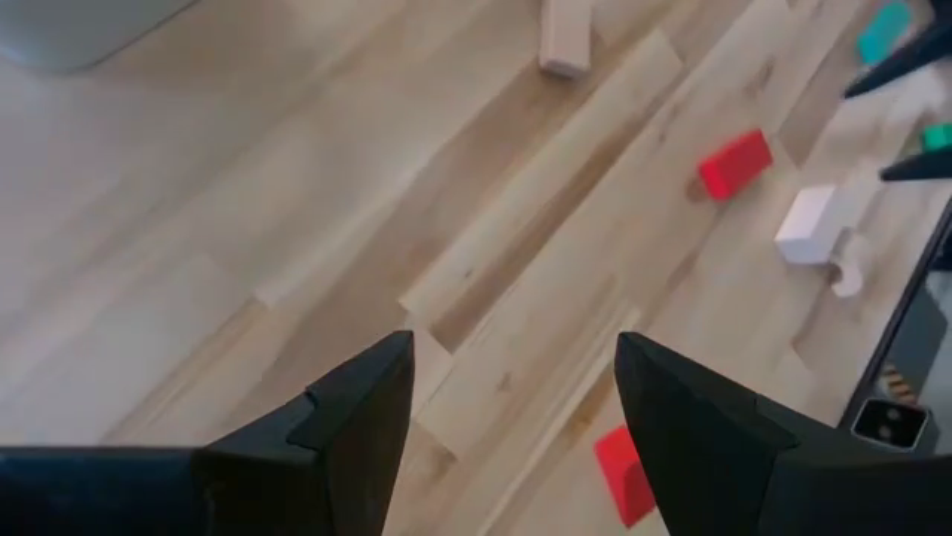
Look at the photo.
the red block seen at (735, 164) offset from gripper (L/R)	right 18.0 cm
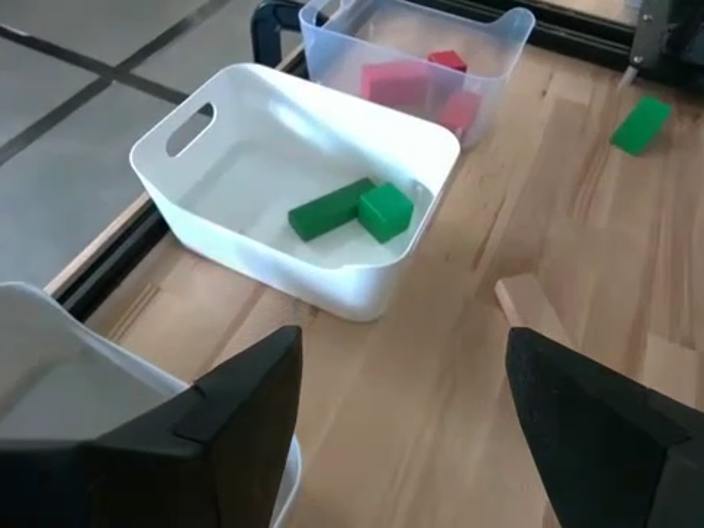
the white bin seen at (297, 138) offset from gripper (L/R)	left 7.3 cm
